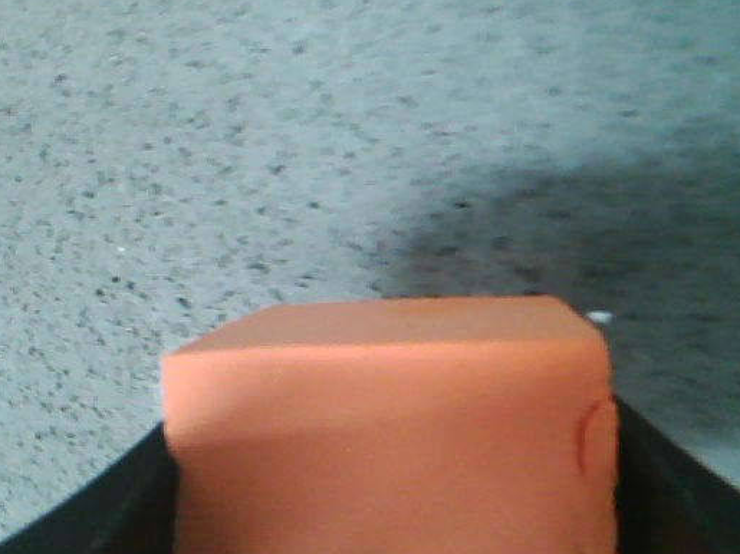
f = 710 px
The z-distance from the camera to the surface at (244, 25) is 19.6cm.
The distance of the surface at (677, 481) from the surface at (190, 7) is about 17.7cm.
Relative to the camera, the surface at (74, 2) sits at a depth of 21.0cm.
Of the surface at (519, 286) and the surface at (677, 518), the camera is farther from the surface at (519, 286).
The surface at (495, 462) appears at a camera distance of 9.7cm.
Measured from the camera, the surface at (190, 7) is 20.0cm away.
